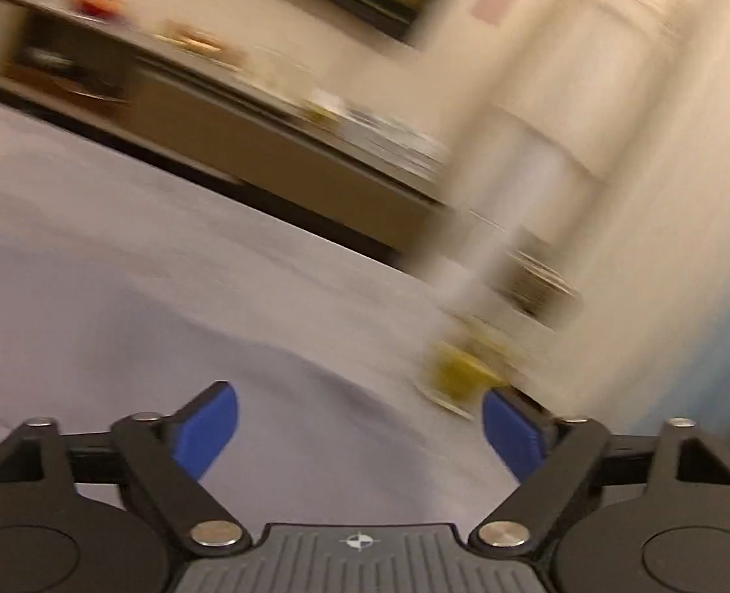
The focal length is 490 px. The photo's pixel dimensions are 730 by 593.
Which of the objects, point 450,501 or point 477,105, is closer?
point 450,501

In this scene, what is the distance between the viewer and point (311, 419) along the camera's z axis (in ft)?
1.177

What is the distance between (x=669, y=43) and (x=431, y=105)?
1.062 meters

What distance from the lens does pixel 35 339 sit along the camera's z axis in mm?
257

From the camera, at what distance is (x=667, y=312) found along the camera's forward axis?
1419 mm

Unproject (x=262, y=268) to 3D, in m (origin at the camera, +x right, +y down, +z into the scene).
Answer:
(-0.110, -0.030, 0.517)

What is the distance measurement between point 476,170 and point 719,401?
124.4cm

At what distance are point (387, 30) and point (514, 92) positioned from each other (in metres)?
0.555

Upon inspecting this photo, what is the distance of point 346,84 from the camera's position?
1830 millimetres

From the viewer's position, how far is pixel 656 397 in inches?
55.06

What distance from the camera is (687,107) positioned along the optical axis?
1.431 m

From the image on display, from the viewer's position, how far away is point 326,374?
0.411 metres

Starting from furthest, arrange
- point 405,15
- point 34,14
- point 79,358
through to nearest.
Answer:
point 405,15, point 34,14, point 79,358

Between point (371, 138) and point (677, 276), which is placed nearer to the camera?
point (677, 276)

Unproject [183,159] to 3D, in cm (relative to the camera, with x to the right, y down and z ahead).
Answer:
(-60.3, -45.0, 149.8)

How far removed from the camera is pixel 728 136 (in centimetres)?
128.1

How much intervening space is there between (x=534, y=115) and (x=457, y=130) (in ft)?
1.466

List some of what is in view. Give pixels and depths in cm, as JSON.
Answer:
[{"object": "jar", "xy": [460, 369], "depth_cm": 48.5}]
